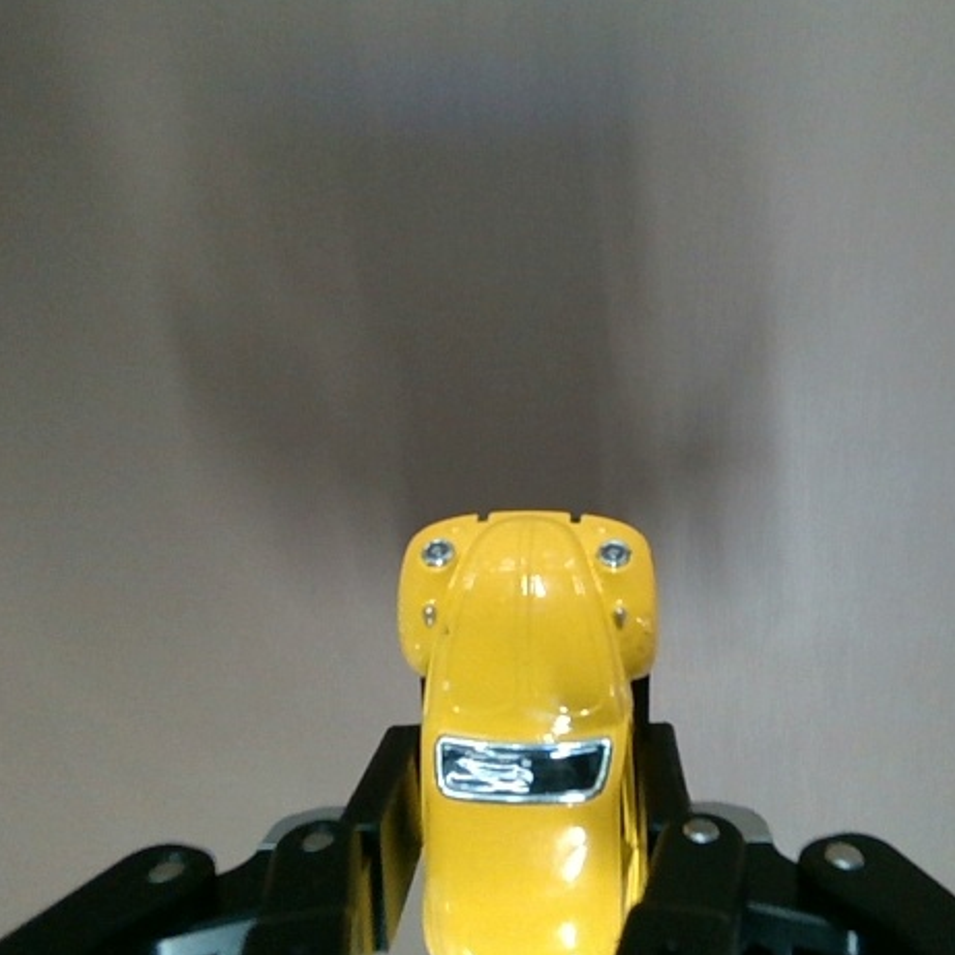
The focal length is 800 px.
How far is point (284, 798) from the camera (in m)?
0.212
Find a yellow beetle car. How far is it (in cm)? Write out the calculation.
Location: (526, 606)
Endpoints: (422, 736), (631, 736)
Size in pixels = 631 - 422 = 209 px
Actual size: about 3.3 cm
Distance = focal length * actual size / size in pixels = 800 * 3.3 / 209 = 12.6 cm
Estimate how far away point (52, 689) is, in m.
0.208
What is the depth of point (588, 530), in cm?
14.0
